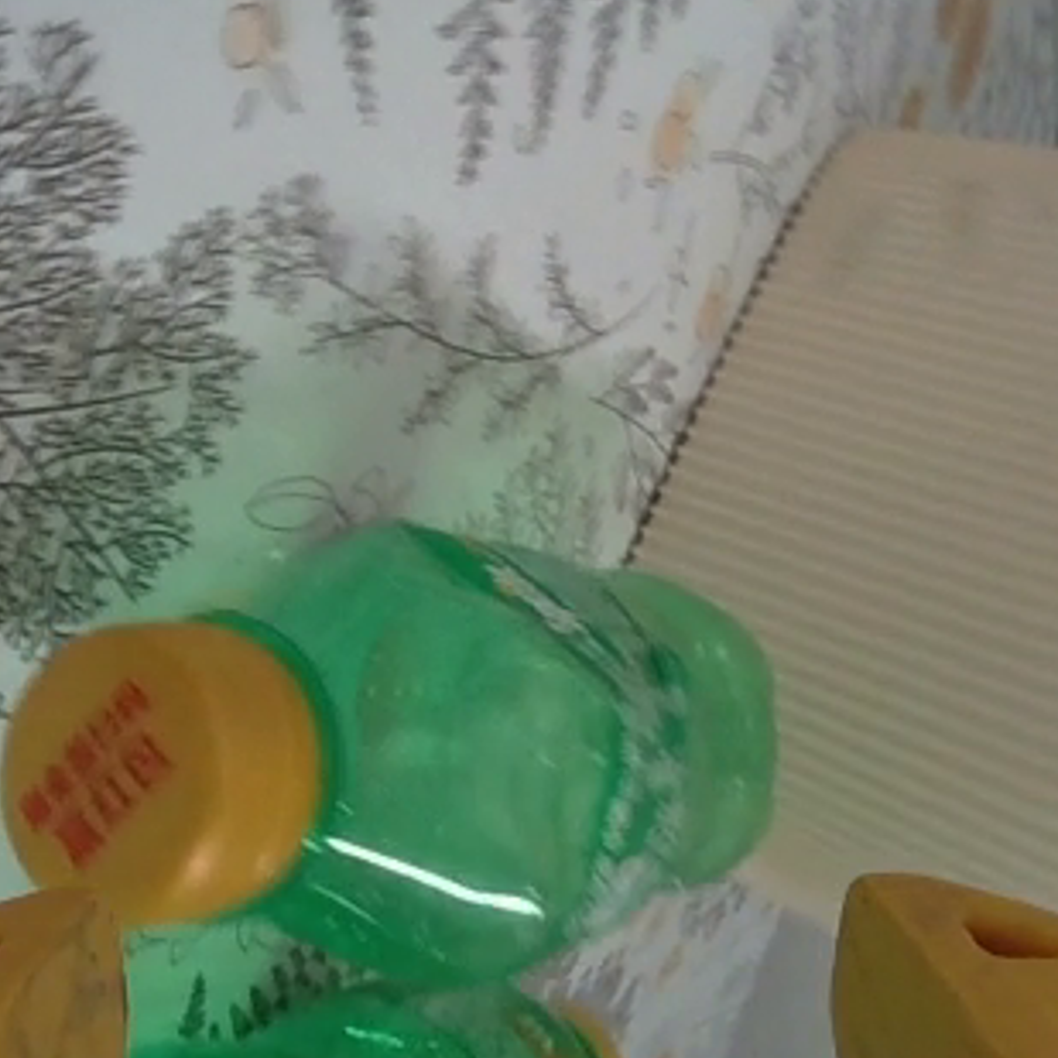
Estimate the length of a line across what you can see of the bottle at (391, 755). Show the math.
Actual size ≈ 5.5 cm
Endpoints: (349, 961), (438, 535)
Size in pixels = √((438 - 349)² + (961 - 535)²) = 435 px
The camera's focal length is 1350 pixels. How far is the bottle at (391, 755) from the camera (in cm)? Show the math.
Distance from the camera = focal length × actual size / size in pixels = 1350 × 5.5 / 435 = 17.1 cm
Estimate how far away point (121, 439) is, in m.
0.16
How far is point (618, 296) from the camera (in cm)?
26.7
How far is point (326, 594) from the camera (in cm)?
16.9
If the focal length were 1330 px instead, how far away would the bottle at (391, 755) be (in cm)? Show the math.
Distance from the camera = focal length × actual size / size in pixels = 1330 × 5.5 / 435 = 16.8 cm
